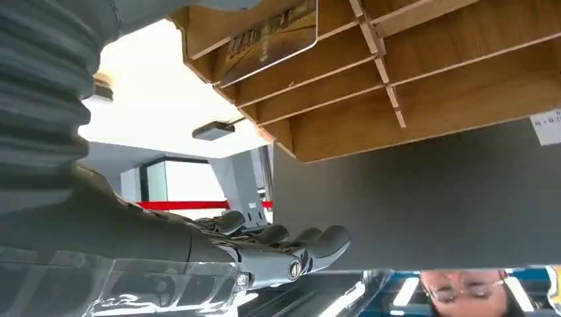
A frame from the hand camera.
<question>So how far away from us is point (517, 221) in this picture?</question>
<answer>around 22.0 centimetres</answer>
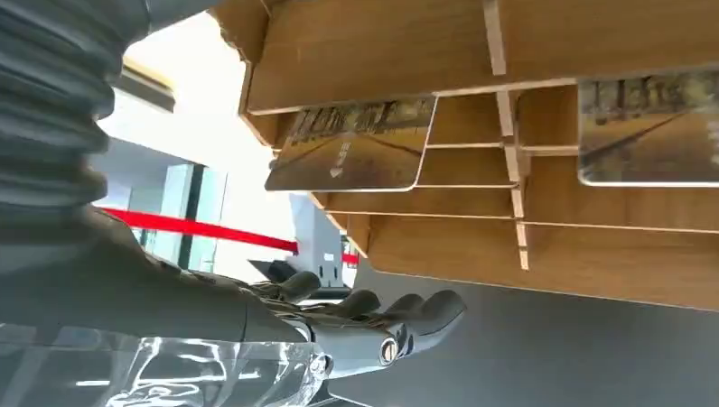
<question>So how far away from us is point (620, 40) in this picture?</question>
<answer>around 9.5 centimetres</answer>
